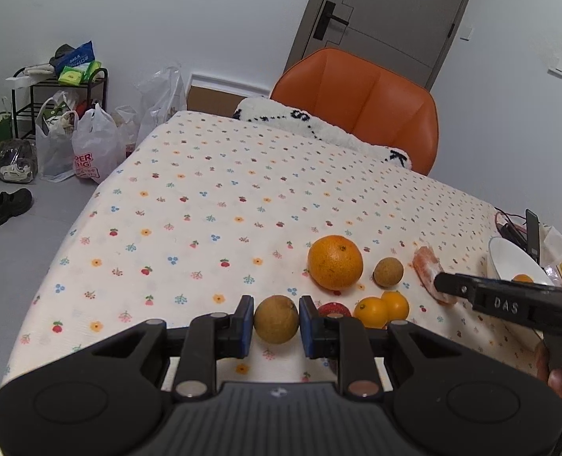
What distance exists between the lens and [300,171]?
359mm

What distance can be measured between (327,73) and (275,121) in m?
0.230

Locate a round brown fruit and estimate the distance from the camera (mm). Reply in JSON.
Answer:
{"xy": [276, 313], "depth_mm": 142}

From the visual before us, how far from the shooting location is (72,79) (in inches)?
43.30

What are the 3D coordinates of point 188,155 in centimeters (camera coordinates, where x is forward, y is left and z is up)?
(31.1, 10.3, 8.1)

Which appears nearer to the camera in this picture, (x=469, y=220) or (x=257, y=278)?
(x=257, y=278)

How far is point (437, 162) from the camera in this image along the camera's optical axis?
4.687 ft

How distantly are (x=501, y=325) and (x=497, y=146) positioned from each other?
1157 mm

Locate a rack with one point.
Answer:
(33,110)

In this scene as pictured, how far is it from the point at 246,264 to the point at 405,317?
0.128 m

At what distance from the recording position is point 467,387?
0.051 meters

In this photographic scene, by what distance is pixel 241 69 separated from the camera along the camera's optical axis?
4.699 feet

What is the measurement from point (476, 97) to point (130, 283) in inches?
63.89

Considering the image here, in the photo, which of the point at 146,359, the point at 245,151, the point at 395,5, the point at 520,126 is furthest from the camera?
the point at 395,5

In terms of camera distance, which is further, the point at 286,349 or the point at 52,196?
the point at 52,196

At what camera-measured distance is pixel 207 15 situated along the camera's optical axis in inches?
47.55

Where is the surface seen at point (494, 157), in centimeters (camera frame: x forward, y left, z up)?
(104.5, -96.0, 32.2)

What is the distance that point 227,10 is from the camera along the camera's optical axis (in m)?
1.203

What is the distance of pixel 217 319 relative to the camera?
4.11 inches

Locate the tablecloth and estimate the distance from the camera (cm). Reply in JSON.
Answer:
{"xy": [241, 174], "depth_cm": 31.2}
